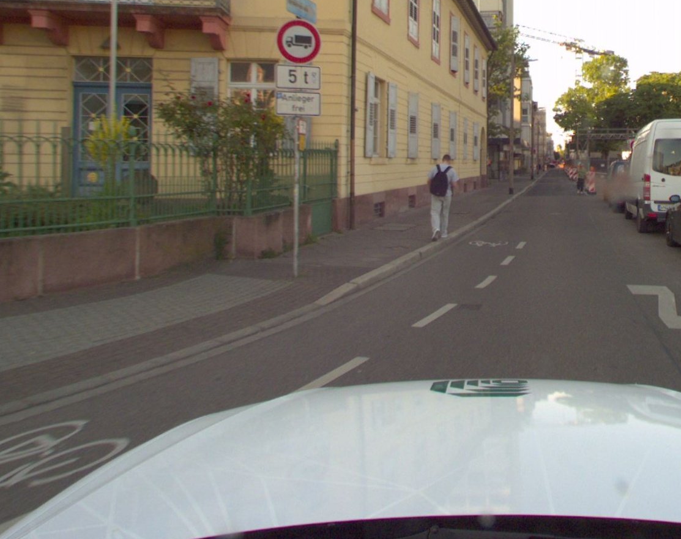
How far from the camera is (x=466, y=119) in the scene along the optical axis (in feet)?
93.6

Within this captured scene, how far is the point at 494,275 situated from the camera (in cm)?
804

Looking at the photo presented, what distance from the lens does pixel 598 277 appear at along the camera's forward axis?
7.56 meters

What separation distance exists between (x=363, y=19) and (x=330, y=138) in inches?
127

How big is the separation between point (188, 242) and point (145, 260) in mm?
868

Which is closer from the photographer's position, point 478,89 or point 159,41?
point 159,41

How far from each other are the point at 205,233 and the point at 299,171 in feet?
8.07

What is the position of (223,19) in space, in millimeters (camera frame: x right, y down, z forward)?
(-2387, -5031, 12257)

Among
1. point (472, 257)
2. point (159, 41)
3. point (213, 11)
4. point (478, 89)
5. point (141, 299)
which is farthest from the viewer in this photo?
point (478, 89)

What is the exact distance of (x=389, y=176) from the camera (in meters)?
16.5

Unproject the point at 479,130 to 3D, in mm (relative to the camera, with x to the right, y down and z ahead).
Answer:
(7992, -7807, 33017)

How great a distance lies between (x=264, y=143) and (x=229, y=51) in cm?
394

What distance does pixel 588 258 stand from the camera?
9119 mm

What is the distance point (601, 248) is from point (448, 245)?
114 inches

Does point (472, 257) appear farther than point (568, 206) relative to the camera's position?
No

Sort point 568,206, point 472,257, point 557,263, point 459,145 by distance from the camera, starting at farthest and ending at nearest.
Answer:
1. point 459,145
2. point 568,206
3. point 472,257
4. point 557,263

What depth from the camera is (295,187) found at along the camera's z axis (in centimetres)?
1122

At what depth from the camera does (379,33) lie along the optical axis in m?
14.8

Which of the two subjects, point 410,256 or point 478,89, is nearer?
point 410,256

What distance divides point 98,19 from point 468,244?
346 inches

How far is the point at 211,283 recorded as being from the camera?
777cm

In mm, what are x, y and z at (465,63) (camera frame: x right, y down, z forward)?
(6122, -9958, 27775)

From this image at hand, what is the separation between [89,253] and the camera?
7.56 m
